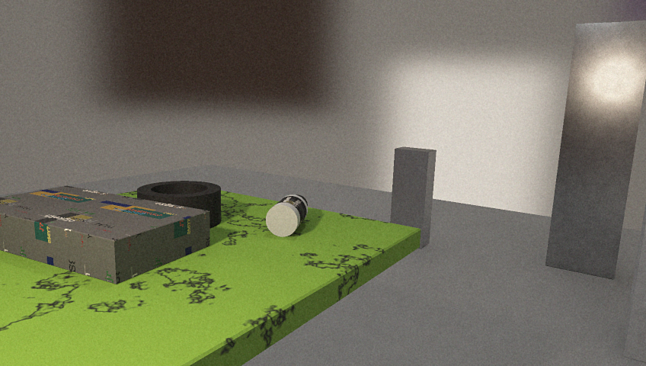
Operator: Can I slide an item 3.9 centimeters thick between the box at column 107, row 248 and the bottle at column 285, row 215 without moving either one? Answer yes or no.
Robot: Yes.
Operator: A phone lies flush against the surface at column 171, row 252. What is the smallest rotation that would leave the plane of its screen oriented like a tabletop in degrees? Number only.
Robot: 90
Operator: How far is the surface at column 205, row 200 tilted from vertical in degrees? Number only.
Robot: 0
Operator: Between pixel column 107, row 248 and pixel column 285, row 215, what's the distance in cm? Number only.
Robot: 22.5
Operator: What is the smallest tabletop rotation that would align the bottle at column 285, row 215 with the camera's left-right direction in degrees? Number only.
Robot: 80
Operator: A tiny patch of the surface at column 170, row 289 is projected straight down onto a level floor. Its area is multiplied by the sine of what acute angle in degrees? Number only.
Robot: 90
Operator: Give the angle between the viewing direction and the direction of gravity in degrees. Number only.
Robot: 79
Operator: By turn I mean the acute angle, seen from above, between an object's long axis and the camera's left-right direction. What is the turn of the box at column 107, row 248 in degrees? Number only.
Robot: 27
